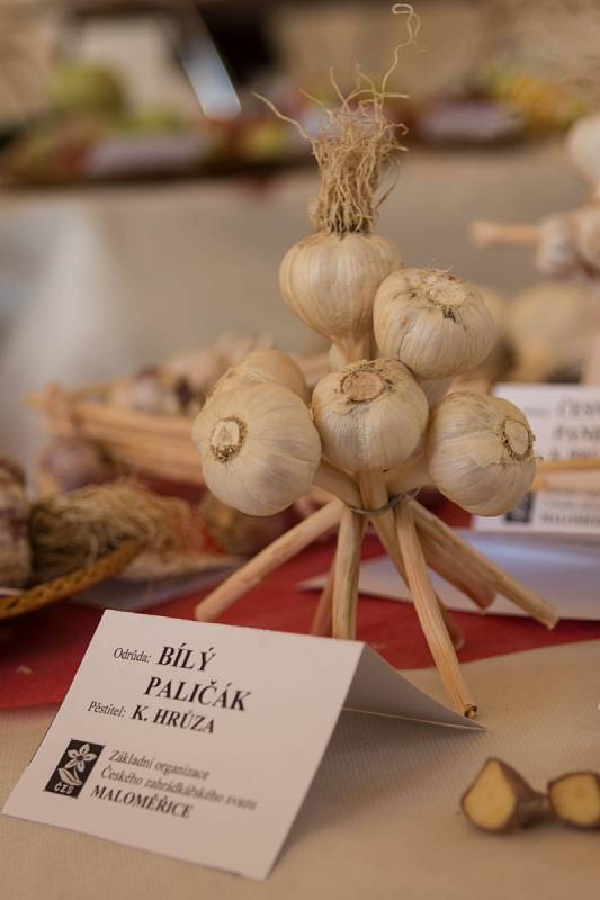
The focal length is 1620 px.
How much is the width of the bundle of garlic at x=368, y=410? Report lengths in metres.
Approximately 0.140 metres.
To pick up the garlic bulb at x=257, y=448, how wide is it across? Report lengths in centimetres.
Just about 5.6 centimetres.
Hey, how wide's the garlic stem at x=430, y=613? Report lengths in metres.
About 0.010 metres.
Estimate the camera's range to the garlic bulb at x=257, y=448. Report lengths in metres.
Estimated at 0.691 metres.
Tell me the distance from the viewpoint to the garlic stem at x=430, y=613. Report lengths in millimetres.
Looks like 756 millimetres.
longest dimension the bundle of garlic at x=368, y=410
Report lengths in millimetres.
Probably 316 millimetres.
